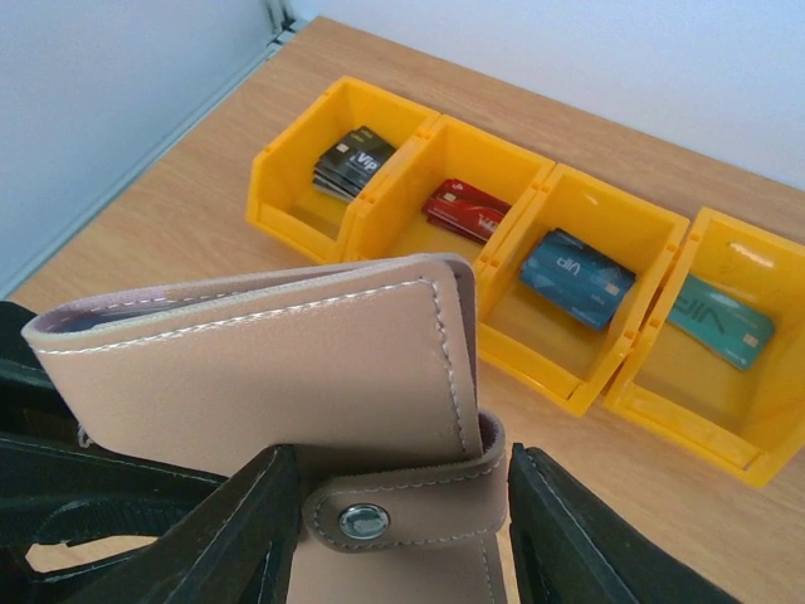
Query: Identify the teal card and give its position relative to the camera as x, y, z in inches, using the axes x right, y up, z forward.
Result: (11.5, -1.0, 16.9)
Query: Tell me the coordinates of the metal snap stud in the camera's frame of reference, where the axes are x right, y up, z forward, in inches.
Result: (-0.3, -1.7, 3.7)
